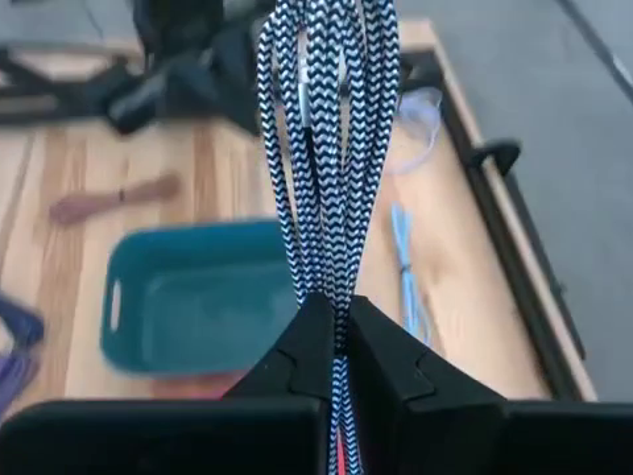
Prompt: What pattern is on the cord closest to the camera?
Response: Dark and white zigzags.

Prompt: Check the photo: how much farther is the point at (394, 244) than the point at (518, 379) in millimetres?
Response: About 68 mm

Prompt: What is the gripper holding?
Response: It is holding a bundled black-and-white patterned cord.

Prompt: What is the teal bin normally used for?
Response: It is used for holding or storing small items.

